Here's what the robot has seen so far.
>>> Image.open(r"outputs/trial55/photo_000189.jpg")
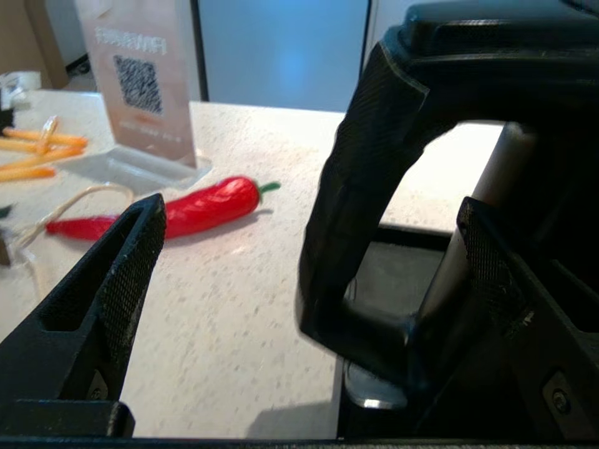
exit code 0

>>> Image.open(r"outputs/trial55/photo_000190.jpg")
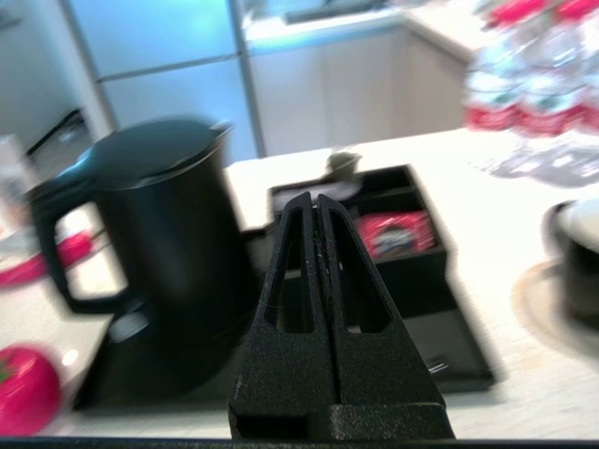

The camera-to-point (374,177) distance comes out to 45.4 cm.
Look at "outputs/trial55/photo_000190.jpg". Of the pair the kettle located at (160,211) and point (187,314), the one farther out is point (187,314).
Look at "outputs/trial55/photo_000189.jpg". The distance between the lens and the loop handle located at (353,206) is 12.3 cm.
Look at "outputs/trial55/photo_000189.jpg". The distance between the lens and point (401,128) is 10.5 cm.
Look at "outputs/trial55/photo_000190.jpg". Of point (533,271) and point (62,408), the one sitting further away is point (533,271).
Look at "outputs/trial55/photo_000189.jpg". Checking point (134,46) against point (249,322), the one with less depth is point (249,322).
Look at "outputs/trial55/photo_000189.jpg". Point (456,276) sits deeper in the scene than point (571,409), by 7.1 cm.
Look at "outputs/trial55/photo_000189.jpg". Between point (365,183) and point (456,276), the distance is 5.6 cm.
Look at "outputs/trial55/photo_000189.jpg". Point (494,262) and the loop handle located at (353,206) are 4.1 cm apart.
